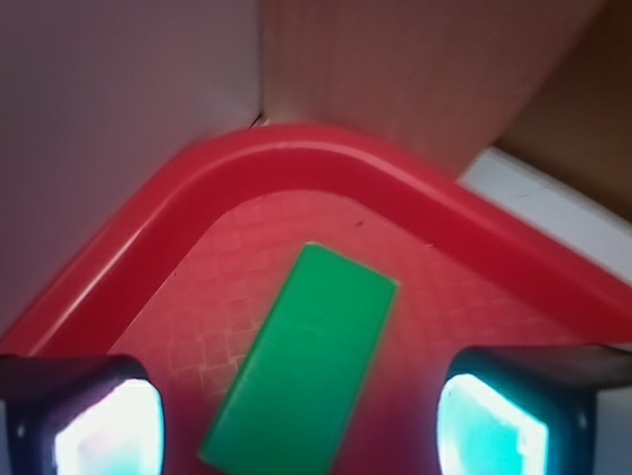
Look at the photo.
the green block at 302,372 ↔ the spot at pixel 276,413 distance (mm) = 14
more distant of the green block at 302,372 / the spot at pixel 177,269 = spot at pixel 177,269
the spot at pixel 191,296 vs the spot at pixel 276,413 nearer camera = spot at pixel 276,413
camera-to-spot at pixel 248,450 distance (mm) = 98
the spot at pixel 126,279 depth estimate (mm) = 113
